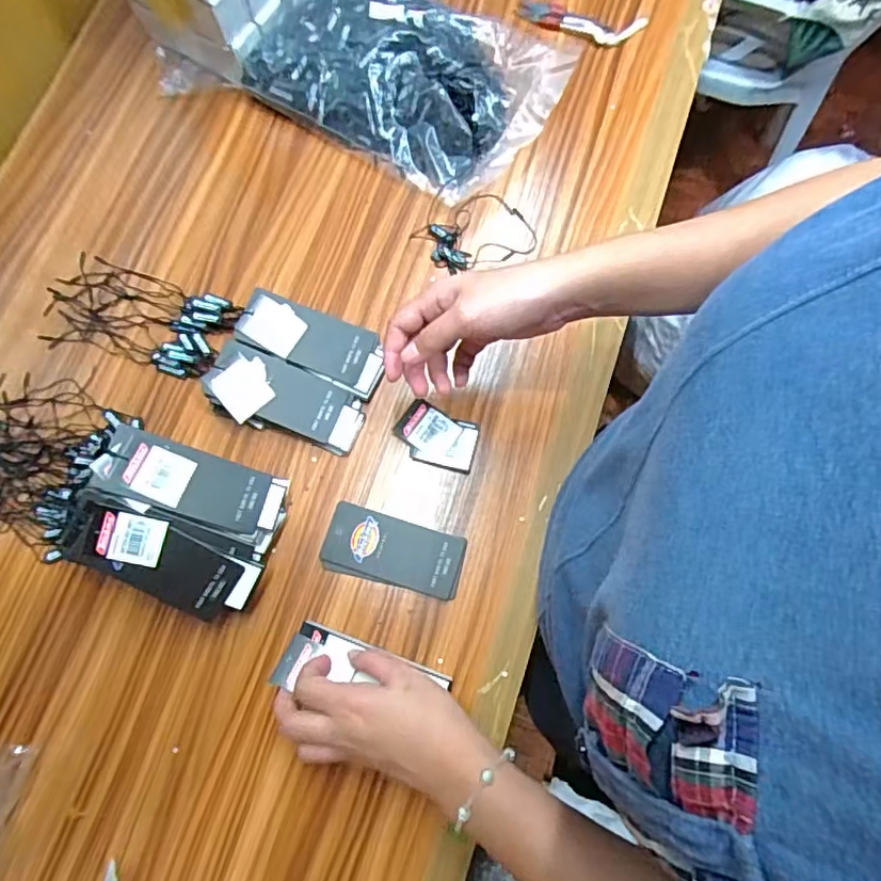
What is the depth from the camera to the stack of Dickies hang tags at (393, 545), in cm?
47.9
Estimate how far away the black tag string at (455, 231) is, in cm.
54.6
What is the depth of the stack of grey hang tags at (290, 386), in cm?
50.0
